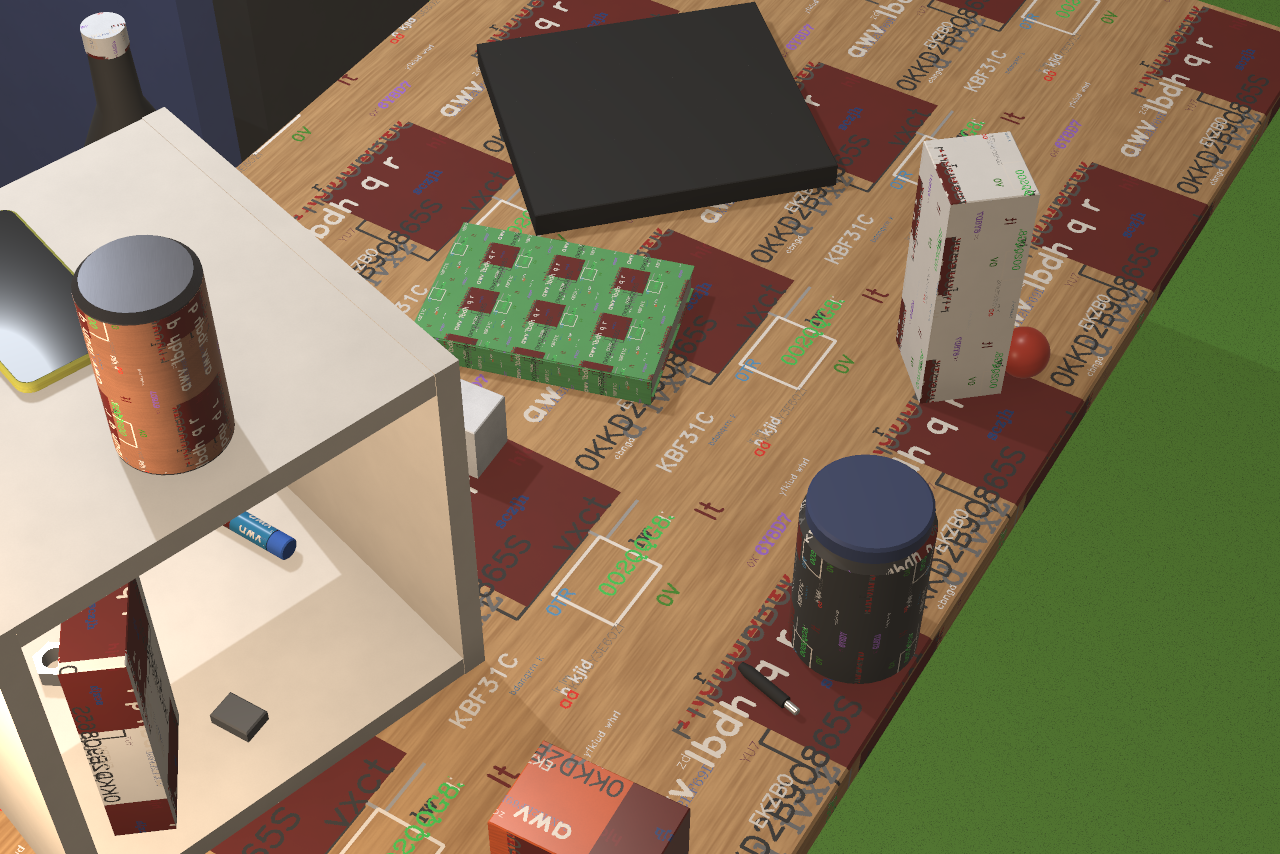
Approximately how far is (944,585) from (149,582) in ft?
1.812

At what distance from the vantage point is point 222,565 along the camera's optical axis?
4.569 ft

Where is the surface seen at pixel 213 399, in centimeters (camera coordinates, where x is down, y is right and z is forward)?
(-1.5, -22.6, 106.4)

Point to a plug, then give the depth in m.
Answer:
(767, 687), 1.335 m

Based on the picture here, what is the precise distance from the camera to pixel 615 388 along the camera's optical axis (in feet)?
4.983

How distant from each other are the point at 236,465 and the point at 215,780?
0.279 meters

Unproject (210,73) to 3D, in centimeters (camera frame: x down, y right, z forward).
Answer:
(-42.5, -51.6, 240.8)

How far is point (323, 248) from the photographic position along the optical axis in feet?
3.967

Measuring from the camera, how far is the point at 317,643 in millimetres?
1348

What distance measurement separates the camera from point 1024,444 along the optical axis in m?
1.496

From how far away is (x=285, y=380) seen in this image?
1.135m

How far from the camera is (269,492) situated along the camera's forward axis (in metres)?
1.097

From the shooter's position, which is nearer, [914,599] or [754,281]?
[914,599]

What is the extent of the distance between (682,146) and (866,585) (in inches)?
21.93

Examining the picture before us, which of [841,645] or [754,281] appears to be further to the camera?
[754,281]

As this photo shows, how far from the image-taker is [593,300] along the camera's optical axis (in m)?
1.562

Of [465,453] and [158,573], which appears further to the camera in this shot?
[158,573]

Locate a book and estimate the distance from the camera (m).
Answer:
(557, 311), 1.553 m

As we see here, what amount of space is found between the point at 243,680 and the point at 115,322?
396mm
